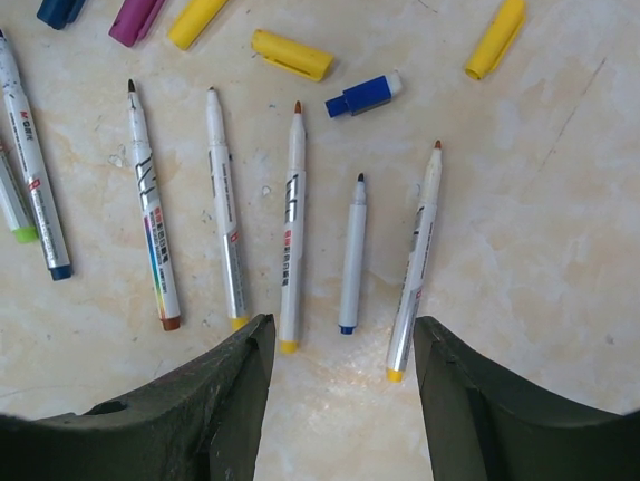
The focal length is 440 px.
fingertips to the green cap at (26,234), forward component along the gripper's axis only? Use meters. Answer in a sentence. The remaining forward travel before the fingers are even with the green cap at (26,234) is 0.085 metres.
In which lateral direction, left or right, does the green cap at (26,234) sit relative to the gripper? Answer in a sentence. To center on the green cap at (26,234), the arm must translate left.
How far left/right must the TCP travel to sit in line with the blue cap at (62,271)? Use meters. Answer in a sentence. To be in line with the blue cap at (62,271), the fingertips should slide 0.158 metres to the left.
How big is the gap between the gripper tips and the pale translucent purple pen cap at (139,9)? Use meters. Answer in a sentence. Measured from the fingertips, the pale translucent purple pen cap at (139,9) is 0.196 metres away.
if the hand moves 0.1 metres straight ahead, does it still fall short of the blue cap at (62,271) No.
